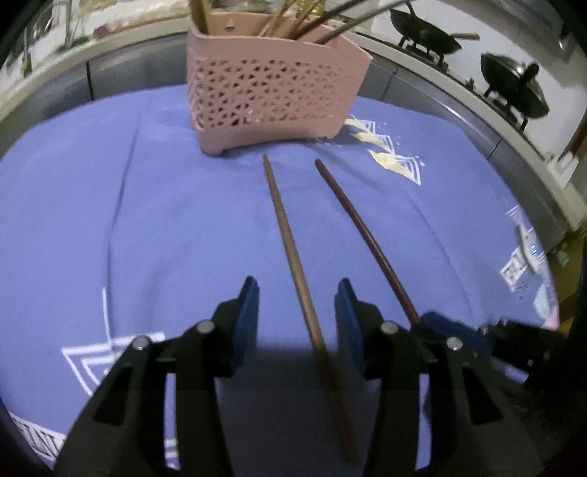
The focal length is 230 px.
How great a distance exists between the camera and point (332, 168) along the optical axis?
0.666 feet

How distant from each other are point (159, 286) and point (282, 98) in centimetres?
16.6

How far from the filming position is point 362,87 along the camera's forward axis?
0.61 meters

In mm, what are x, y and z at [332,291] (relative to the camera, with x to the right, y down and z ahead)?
(22, 37, 138)

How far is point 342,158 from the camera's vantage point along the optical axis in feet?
0.70

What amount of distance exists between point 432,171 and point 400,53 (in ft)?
1.62

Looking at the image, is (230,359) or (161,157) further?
(161,157)

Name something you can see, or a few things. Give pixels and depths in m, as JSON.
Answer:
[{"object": "pink perforated utensil holder", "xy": [271, 91], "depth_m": 0.154}, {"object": "lighter chopstick", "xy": [289, 241], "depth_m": 0.150}, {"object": "blue cloth", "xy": [109, 219], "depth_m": 0.123}, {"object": "darker chopstick", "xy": [367, 237], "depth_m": 0.166}]

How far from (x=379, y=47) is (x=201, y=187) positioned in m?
0.70

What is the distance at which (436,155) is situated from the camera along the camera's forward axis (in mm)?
301

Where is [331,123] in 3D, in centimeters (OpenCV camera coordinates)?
(3.6, -11.4, 21.6)

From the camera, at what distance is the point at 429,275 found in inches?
6.38

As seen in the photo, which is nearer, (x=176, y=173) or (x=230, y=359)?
(x=230, y=359)

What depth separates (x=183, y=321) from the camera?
106mm

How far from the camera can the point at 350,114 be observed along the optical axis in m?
0.30

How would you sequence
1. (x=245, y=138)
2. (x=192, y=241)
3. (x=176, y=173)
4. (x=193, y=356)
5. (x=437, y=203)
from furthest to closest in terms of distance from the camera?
(x=437, y=203), (x=245, y=138), (x=176, y=173), (x=192, y=241), (x=193, y=356)

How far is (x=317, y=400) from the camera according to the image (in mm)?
99

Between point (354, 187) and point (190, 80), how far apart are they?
0.17 m
